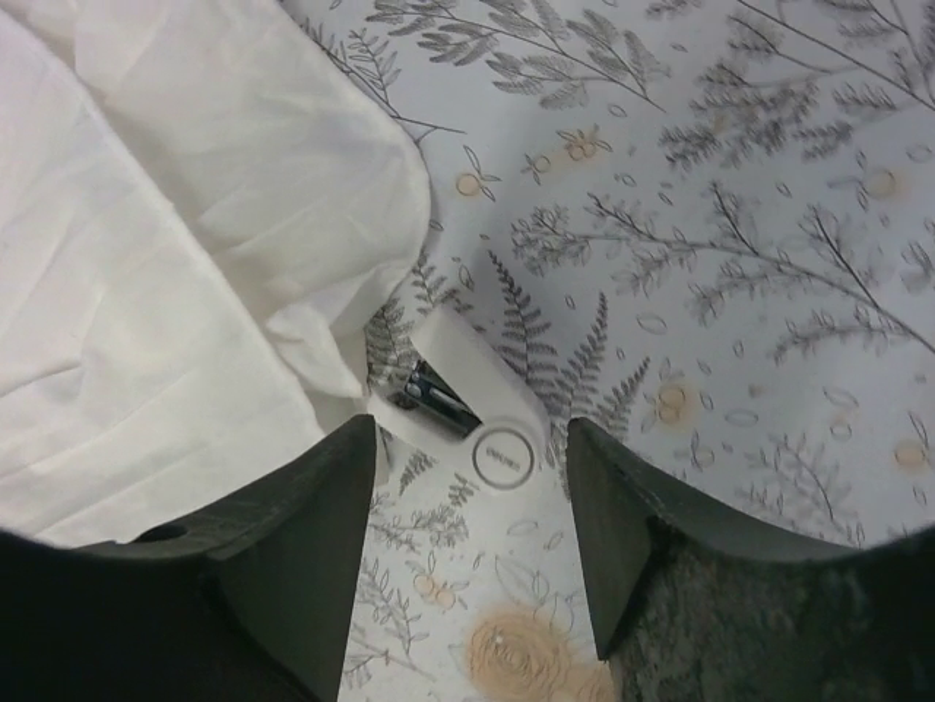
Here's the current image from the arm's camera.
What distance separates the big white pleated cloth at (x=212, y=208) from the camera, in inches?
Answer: It's 7.9 inches away.
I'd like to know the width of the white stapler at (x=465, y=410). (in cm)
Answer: Just about 5.3 centimetres.
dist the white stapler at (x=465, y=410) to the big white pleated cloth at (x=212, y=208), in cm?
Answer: Somewhere around 11.4 centimetres.
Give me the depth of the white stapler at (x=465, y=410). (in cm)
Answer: The depth is 19.9 centimetres.
